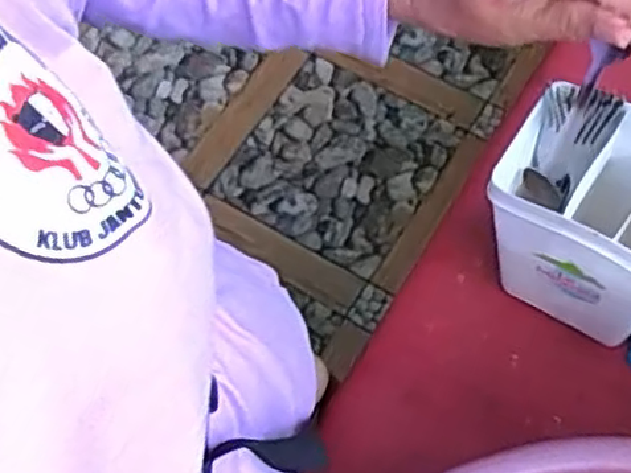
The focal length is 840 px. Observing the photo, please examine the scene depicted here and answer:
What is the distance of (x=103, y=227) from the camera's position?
251mm

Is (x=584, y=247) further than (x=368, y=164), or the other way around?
(x=368, y=164)

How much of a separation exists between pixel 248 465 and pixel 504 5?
0.235 meters

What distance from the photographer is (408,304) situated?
23.72 inches

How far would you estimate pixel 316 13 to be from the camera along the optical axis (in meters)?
0.398

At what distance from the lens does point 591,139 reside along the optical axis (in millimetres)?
493

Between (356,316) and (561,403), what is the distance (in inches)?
30.77

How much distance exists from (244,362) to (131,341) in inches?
6.96

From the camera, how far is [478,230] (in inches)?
23.74

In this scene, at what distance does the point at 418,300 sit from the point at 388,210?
813mm

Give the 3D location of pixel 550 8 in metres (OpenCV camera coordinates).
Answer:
(0.099, -0.096, 0.346)

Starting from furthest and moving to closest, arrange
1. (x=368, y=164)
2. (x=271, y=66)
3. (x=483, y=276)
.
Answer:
(x=271, y=66) > (x=368, y=164) > (x=483, y=276)

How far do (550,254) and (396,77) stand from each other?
1054mm

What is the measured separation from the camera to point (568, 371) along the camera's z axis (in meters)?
0.580

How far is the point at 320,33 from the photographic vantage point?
0.411 m

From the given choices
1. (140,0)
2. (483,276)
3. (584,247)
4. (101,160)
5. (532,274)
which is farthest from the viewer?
(483,276)

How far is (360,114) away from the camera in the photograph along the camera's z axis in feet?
4.908

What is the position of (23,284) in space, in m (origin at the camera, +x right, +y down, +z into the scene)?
(-0.077, 0.013, 0.233)

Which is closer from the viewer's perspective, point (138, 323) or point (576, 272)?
point (138, 323)

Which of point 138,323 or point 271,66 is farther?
point 271,66

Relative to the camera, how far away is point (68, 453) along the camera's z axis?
0.819 feet

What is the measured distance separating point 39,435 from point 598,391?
43.2cm

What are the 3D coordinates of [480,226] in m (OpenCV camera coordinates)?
(0.121, -0.007, 0.603)
